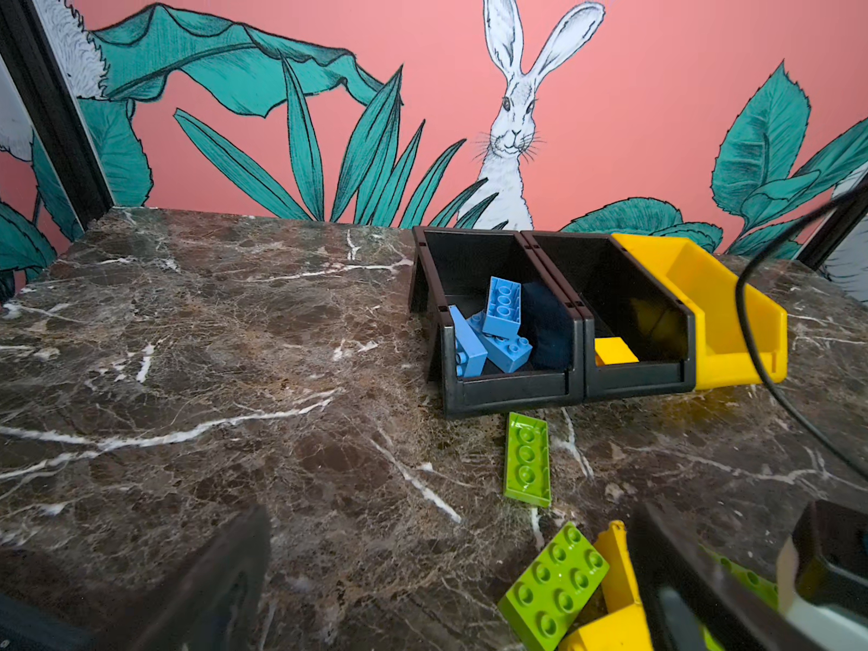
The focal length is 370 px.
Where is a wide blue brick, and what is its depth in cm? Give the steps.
Position in the image: (504, 290)
Edges: (499, 337), (509, 281)
Size in pixels = sqrt((509 - 499)^2 + (337 - 281)^2) = 57 px
Actual size: about 5.8 cm
Depth = focal length * actual size / size in pixels = 370 * 5.8 / 57 = 37.6 cm
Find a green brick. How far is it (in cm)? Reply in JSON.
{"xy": [540, 606], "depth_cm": 19.9}
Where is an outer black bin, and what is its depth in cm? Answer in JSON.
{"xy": [460, 259], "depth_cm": 39.8}
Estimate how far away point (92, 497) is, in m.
0.221
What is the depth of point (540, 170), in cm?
55.6
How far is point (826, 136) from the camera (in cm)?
59.7
